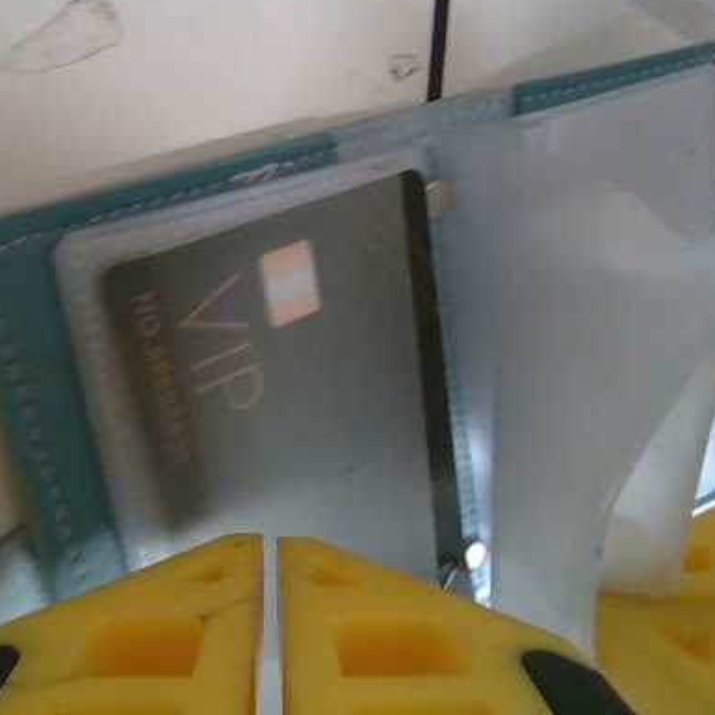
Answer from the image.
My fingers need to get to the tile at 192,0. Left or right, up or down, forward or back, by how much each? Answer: 0.011 m left, 0.065 m up, 0.037 m forward.
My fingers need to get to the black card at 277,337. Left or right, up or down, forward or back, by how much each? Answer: 0.001 m right, 0.020 m up, 0.026 m forward.
